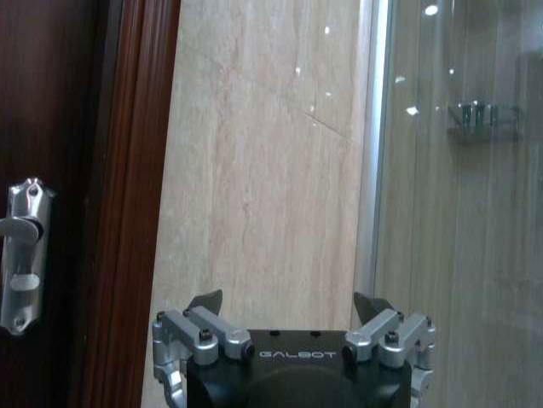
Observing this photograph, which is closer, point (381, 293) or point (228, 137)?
point (228, 137)

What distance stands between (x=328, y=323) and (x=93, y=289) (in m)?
0.441

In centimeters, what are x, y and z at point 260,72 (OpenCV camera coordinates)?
(-1.8, -16.5, 46.8)

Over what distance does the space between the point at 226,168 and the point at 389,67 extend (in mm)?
491

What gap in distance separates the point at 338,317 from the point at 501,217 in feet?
1.129

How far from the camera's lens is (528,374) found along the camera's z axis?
0.457 meters

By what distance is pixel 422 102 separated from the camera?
63.3cm

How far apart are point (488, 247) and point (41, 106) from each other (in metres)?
0.741

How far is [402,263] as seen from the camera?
24.43 inches

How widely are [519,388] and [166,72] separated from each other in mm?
667

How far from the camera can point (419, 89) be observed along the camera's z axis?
64.1 centimetres

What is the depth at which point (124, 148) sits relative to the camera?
32.1cm

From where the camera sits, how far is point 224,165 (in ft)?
1.383

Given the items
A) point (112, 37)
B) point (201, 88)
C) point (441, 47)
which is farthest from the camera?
point (441, 47)

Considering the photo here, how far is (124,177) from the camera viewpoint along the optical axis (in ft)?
1.050

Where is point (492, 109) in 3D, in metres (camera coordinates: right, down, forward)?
(0.453, -0.145, 0.561)

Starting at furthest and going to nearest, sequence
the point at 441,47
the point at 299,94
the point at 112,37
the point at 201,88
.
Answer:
the point at 441,47
the point at 299,94
the point at 201,88
the point at 112,37

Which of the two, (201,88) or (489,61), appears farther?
(489,61)

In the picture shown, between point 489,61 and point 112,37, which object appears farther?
point 489,61

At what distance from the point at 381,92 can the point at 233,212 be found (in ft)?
1.502

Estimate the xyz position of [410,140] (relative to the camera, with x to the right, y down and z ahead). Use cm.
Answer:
(32.3, -11.1, 63.9)

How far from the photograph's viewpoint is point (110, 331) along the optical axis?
308 millimetres

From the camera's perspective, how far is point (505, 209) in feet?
1.674
